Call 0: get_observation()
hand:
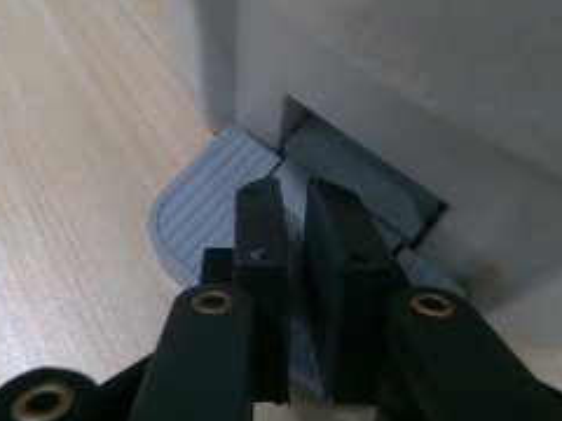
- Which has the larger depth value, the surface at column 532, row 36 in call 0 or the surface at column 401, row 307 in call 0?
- The surface at column 401, row 307 in call 0.
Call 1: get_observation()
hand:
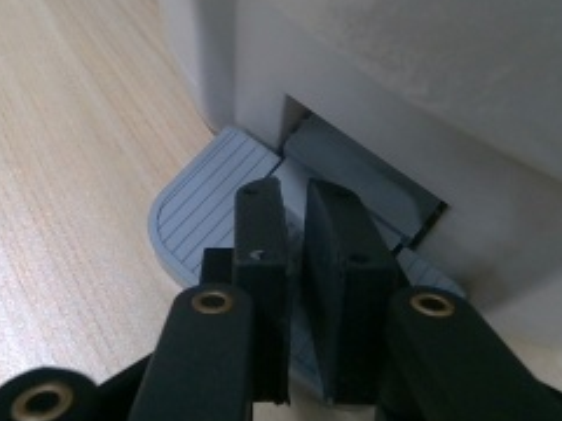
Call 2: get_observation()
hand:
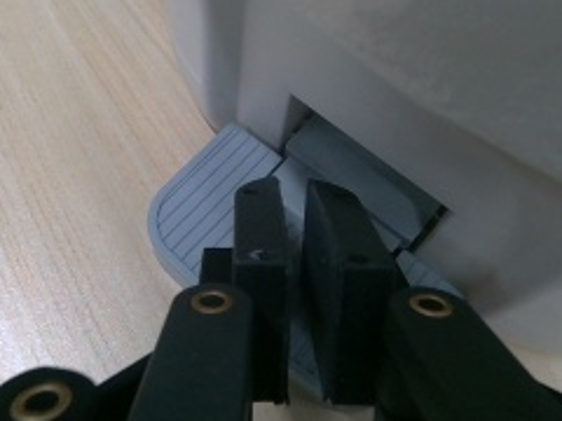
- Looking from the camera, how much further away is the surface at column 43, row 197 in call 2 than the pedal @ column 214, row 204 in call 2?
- Roughly 2.5cm.
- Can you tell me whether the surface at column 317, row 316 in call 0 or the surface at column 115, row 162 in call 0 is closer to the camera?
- The surface at column 317, row 316 in call 0.
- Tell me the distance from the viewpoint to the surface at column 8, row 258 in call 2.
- Roughly 11.5cm.
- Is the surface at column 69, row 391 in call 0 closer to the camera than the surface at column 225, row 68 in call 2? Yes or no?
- Yes.
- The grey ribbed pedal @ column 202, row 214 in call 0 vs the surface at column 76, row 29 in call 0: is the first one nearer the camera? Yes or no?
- Yes.
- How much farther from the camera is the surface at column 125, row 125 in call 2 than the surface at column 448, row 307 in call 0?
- 6.6cm.
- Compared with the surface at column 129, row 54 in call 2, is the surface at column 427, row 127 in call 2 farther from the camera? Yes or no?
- No.
